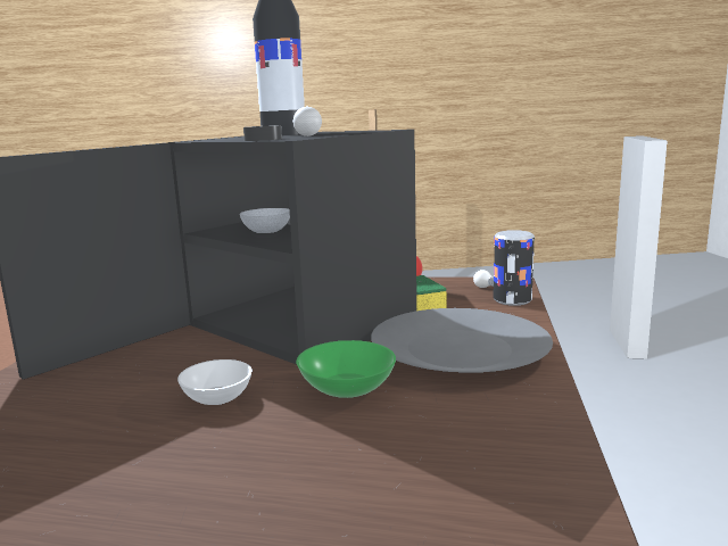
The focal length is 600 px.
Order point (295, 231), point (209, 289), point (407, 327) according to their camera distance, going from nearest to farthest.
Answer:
point (295, 231) < point (407, 327) < point (209, 289)

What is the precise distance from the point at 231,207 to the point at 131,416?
442mm

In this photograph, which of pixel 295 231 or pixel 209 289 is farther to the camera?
pixel 209 289

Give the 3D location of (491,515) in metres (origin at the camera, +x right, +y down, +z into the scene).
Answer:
(0.110, 0.210, 0.532)

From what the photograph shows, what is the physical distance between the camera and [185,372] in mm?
763

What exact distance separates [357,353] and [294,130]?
398 mm

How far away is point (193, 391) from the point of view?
2.333 ft

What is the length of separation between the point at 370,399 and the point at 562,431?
0.22 m

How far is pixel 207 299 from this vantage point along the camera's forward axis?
3.392 feet

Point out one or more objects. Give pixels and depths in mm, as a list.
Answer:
- can [513, 267]: 1058 mm
- plate [463, 339]: 920 mm
- bowl [265, 222]: 929 mm

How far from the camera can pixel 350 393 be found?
2.383 feet

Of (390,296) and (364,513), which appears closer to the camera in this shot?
(364,513)

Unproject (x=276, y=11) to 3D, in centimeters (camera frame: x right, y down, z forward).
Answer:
(-13.6, -40.9, 94.0)

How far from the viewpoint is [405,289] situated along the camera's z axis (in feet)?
3.24

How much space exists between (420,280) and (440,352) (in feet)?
0.83

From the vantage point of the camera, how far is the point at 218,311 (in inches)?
41.41

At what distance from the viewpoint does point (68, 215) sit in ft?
2.74

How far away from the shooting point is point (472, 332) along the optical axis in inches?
37.25
